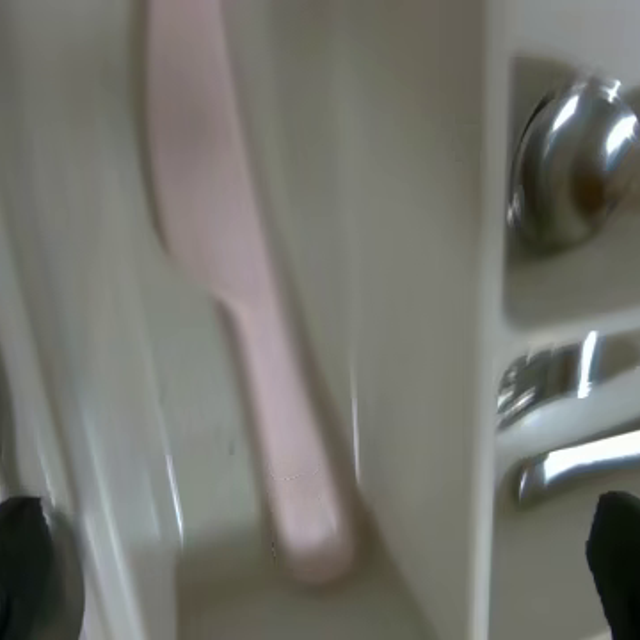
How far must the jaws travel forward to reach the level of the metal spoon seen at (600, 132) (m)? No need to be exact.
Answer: 0.09 m from the fingertips.
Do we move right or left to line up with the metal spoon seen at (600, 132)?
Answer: Right, I think.
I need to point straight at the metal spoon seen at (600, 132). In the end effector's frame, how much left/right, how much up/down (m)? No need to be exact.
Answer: Go 0.07 m to the right and 0.05 m up.
